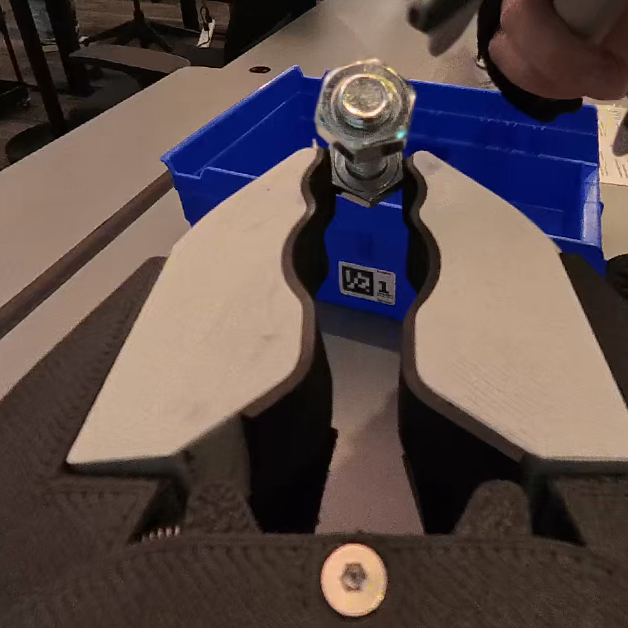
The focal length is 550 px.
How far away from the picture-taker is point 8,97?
7.415ft

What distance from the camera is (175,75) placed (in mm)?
765

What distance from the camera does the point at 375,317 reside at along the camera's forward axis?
39.7 cm

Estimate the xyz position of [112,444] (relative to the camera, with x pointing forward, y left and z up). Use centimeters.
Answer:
(7.3, 2.3, -1.4)

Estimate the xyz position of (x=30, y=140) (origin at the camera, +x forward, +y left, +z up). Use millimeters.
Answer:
(2004, 1009, 639)

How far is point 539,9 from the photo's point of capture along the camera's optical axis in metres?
0.164

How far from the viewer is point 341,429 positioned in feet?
1.102

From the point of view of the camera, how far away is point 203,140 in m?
0.394

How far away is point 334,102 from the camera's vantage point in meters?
0.094

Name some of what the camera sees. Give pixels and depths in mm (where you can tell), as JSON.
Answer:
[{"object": "bolt", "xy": [361, 107], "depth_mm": 92}, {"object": "nut", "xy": [360, 175]}]

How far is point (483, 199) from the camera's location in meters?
0.103
